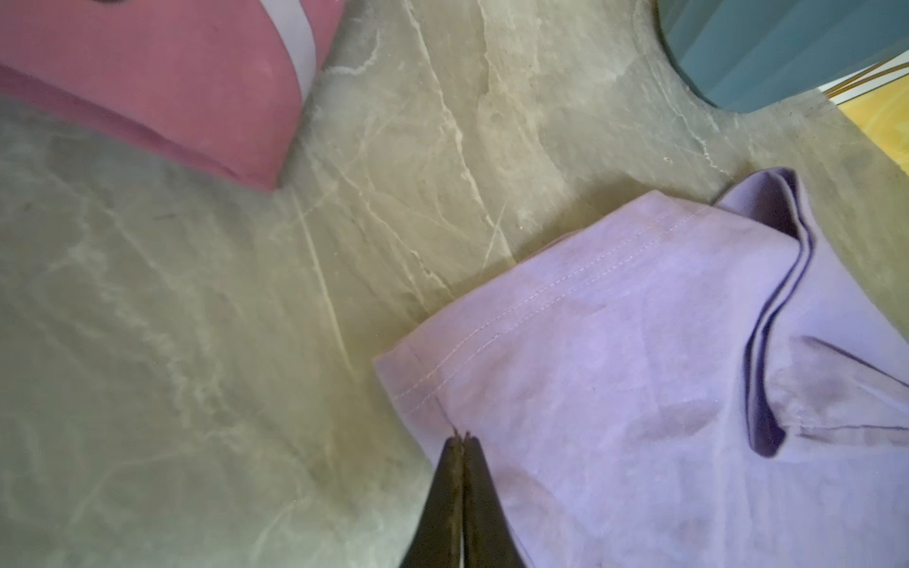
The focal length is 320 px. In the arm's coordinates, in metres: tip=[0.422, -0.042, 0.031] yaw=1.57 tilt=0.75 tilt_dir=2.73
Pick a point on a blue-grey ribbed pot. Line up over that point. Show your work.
Blue-grey ribbed pot: at (787, 49)
Going straight down, the gripper lands at: (457, 454)
Error right in the image ≈ 0.167 m
Error up in the image ≈ 0.167 m
Image right, in the arm's axes = (cos(yaw), sin(yaw)) = (cos(1.57), sin(1.57)) = (0.001, 1.000)
Image up, in the arm's axes = (-sin(yaw), cos(yaw)) = (-1.000, 0.001)
Move = error right × image right + error up × image up = 0.167 × (0.001, 1.000) + 0.167 × (-1.000, 0.001) = (-0.167, 0.167) m
Target = tip + move = (0.422, -0.042) + (-0.167, 0.167) = (0.255, 0.125) m
Length of the move = √((-0.167)² + 0.167²) = 0.236 m
Lined up before moving (within 0.02 m)? 0.236 ≥ 0.02, so no
